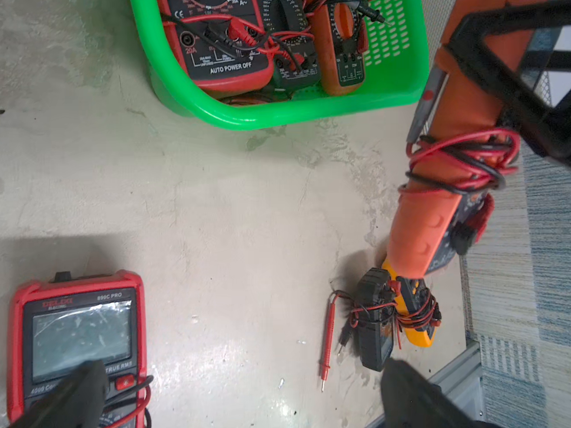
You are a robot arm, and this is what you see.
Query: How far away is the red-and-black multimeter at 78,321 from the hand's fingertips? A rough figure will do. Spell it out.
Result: six inches
